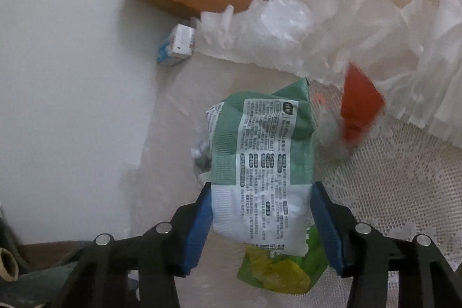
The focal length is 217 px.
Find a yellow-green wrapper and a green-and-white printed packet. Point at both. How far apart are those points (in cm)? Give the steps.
Yellow-green wrapper: at (281, 270), depth ≈ 12.8 cm
Green-and-white printed packet: at (263, 169), depth ≈ 11.1 cm
Gap across the image ≈ 7.7 cm
Depth gap = 12.8 - 11.1 = 1.7 cm
Total distance = √(gap across the image² + depth gap²) = √(7.7² + 1.7²) = 7.9 cm
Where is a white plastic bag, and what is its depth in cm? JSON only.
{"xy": [420, 43], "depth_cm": 10.5}
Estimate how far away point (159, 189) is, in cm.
37.8
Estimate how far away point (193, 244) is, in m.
0.075
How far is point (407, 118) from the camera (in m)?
0.119
